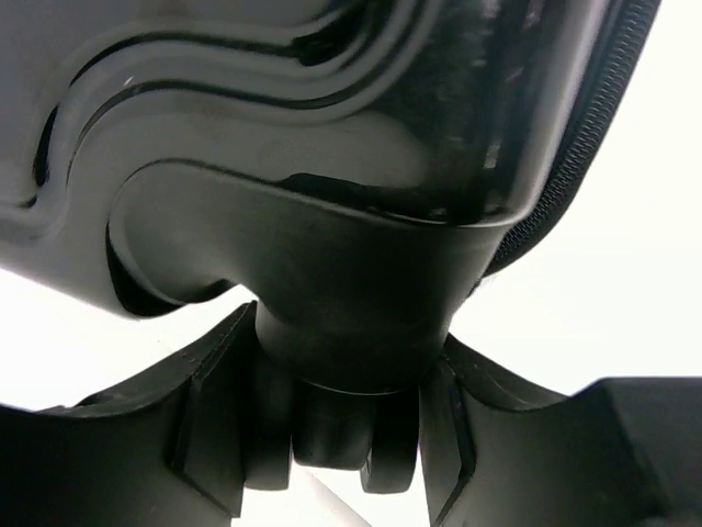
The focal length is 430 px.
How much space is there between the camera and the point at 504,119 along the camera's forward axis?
7.1 cm

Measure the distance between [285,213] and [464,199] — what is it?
0.115 feet

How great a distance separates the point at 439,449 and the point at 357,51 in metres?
0.081

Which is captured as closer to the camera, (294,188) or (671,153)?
(294,188)

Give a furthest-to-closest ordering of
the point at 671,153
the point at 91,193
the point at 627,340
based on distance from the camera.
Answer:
1. the point at 627,340
2. the point at 671,153
3. the point at 91,193

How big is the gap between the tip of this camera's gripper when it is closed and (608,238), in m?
0.171

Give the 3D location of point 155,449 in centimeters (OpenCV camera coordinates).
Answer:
(-3.1, 2.9, 6.6)

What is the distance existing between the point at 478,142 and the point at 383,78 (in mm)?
19

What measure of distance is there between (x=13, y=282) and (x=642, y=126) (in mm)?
605

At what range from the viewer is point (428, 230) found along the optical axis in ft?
0.269

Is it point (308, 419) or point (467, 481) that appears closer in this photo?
point (467, 481)

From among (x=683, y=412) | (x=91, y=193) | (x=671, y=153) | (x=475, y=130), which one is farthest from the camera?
(x=671, y=153)

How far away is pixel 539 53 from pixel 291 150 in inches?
1.76

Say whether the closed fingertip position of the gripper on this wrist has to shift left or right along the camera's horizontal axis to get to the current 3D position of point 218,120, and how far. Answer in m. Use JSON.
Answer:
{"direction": "left", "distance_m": 0.019}

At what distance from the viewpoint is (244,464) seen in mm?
115

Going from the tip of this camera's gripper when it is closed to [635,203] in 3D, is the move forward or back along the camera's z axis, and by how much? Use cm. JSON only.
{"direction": "forward", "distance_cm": 7.4}

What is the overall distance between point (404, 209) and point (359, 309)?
26mm

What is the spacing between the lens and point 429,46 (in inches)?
2.62

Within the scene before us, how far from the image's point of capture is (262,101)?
0.255 feet

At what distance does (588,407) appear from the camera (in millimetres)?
40

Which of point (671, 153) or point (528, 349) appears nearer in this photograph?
point (671, 153)

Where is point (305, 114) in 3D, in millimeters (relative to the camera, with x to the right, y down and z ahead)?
(-9, -27, 77)

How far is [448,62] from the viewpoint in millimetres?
67

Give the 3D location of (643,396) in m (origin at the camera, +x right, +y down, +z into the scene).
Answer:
(0.023, 0.011, 0.034)

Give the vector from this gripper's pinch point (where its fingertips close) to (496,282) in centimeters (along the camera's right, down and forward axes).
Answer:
(9.5, -0.7, 11.9)

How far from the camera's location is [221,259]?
0.327 ft

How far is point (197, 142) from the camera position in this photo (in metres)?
0.085
